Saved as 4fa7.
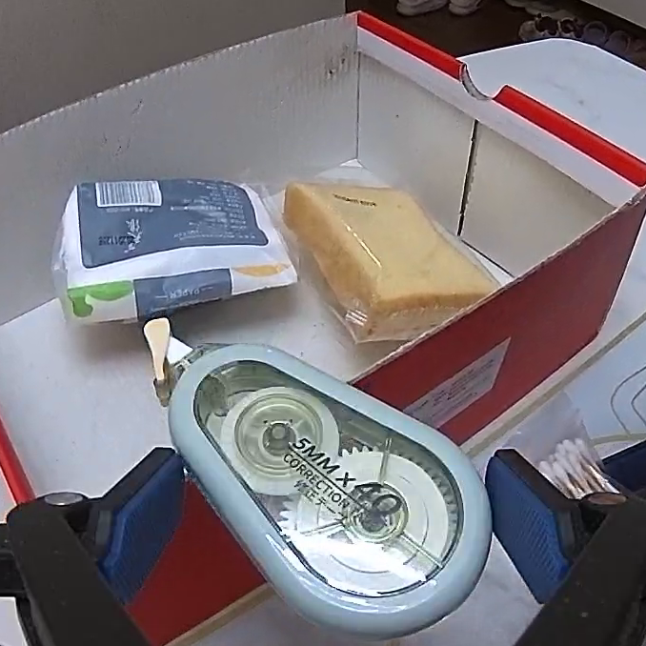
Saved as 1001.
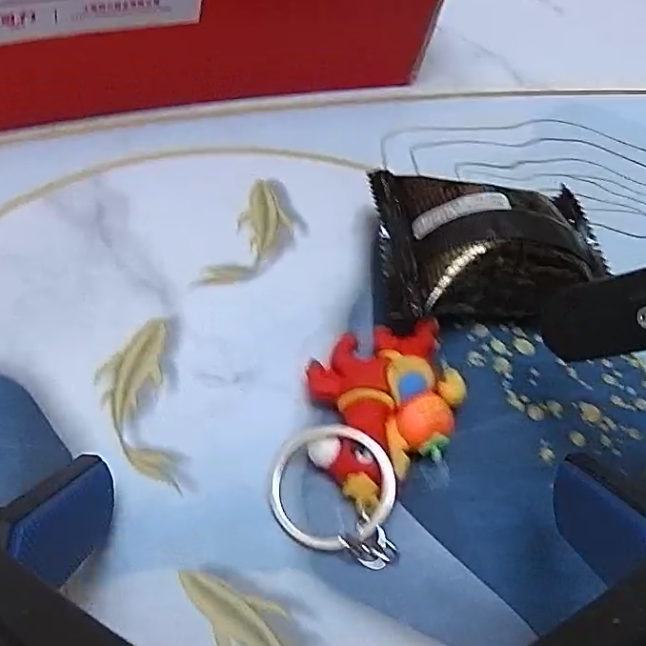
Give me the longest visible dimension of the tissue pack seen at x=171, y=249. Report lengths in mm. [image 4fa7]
112

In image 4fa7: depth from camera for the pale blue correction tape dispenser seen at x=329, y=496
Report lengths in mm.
142

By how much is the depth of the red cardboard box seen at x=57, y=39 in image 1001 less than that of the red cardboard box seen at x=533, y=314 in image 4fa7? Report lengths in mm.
58

